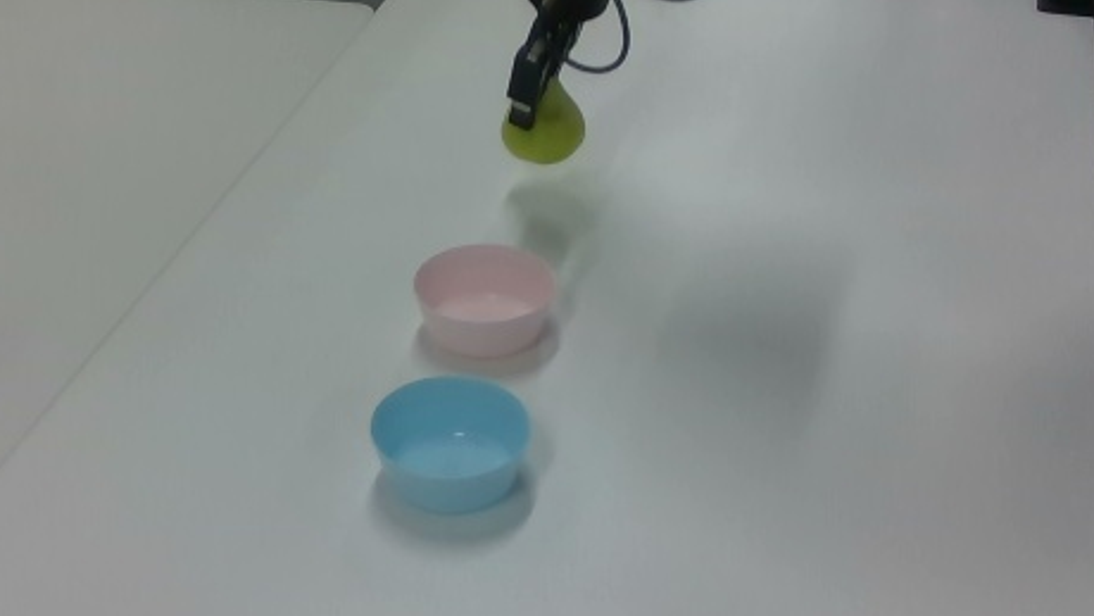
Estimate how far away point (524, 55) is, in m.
1.23
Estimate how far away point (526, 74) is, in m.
1.25
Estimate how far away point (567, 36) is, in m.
1.25
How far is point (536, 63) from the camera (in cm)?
122.6
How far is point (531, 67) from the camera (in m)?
1.23
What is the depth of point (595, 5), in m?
1.22
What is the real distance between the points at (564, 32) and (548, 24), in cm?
3.2
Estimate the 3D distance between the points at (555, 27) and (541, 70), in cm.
3.9
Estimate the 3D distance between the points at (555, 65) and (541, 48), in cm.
3.8
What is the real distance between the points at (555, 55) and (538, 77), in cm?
4.0
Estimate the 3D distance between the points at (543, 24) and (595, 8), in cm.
4.6
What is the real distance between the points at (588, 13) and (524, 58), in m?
0.07
